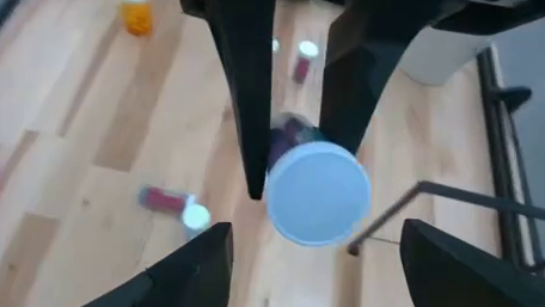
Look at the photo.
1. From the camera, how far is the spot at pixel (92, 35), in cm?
56
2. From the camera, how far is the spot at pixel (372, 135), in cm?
56
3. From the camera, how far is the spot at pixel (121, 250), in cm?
42
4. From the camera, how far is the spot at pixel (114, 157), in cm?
48
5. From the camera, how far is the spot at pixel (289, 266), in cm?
44
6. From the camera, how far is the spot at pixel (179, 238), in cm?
44
